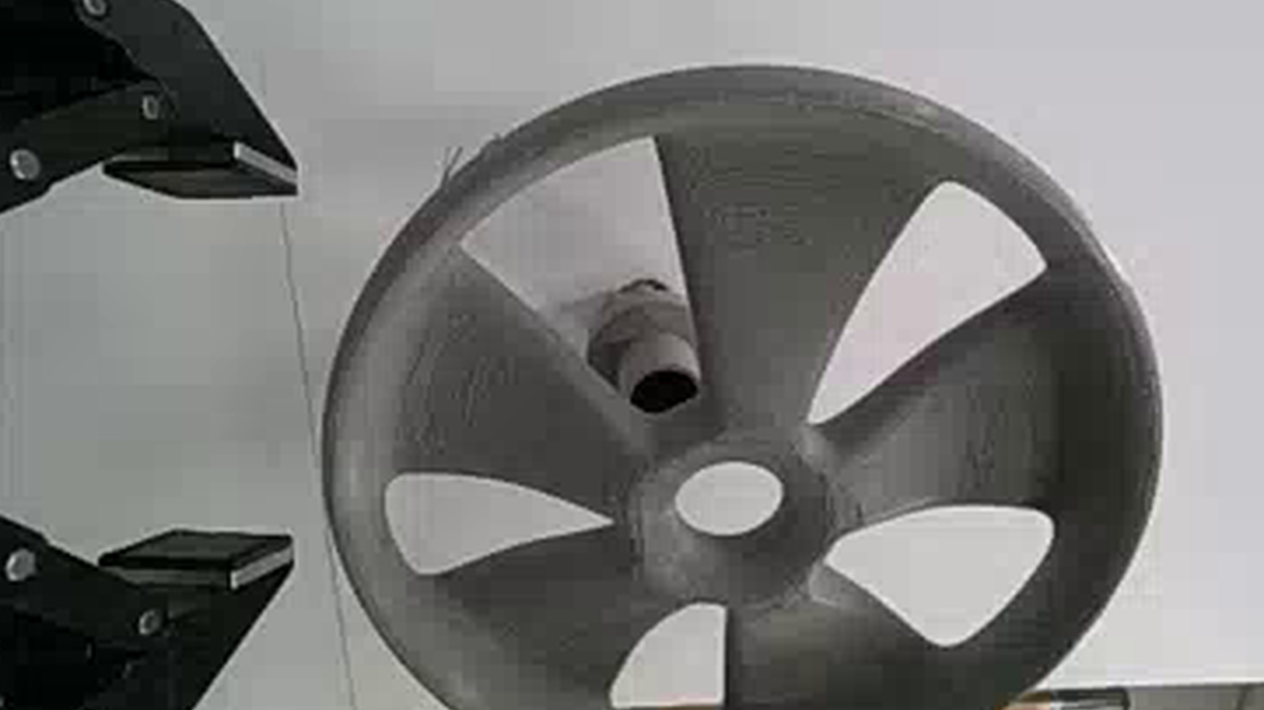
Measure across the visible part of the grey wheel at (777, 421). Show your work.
Physical size ≈ 26.9 cm
Opposite edges: (327, 421), (1157, 421)
Size in the image = 1157 - 327 = 830 px
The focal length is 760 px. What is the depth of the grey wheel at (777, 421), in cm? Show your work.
Distance = focal length × physical size / size in the image = 760 × 26.9 / 830 = 24.6 cm
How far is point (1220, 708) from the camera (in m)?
1.273
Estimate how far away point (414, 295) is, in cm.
24.2
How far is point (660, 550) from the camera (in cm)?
27.2
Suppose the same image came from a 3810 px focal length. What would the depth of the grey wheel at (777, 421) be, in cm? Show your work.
Distance = focal length × physical size / size in the image = 3810 × 26.9 / 830 = 123.5 cm
